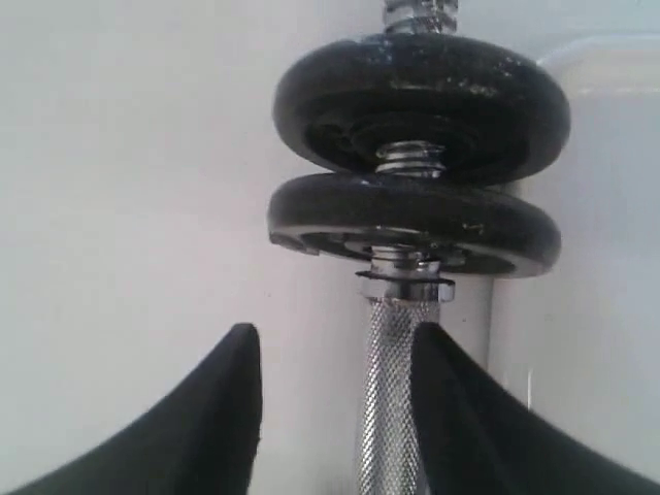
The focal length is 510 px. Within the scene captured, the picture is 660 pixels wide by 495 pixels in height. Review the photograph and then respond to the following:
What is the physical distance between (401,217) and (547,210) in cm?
11.2

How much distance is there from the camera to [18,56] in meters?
0.263

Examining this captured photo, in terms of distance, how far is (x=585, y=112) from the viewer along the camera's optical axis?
200 mm

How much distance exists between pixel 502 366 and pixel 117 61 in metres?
0.226

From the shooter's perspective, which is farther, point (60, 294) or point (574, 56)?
point (60, 294)

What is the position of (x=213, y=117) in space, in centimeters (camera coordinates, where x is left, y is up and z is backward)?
(5.3, 5.0, -23.6)

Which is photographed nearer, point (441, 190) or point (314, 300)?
point (441, 190)

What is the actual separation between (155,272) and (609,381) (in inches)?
7.99

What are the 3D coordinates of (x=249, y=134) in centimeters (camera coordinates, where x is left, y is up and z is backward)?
(3.6, 4.1, -23.2)

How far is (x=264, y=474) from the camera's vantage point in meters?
0.232

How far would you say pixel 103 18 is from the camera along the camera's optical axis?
9.84 inches

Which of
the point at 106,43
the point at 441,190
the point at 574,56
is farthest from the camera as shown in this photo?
the point at 106,43

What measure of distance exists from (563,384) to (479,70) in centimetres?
14.6

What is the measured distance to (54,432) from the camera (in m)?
0.258

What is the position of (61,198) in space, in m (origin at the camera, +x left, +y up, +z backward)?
(0.134, 0.013, -0.257)

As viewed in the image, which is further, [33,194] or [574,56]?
[33,194]

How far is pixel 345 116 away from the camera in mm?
138

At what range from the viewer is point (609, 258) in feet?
0.667

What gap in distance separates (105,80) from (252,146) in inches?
3.31

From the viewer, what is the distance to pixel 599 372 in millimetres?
205

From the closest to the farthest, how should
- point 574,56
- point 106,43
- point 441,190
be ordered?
1. point 441,190
2. point 574,56
3. point 106,43

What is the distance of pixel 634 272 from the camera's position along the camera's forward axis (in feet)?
0.662

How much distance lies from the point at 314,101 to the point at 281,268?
11.0cm
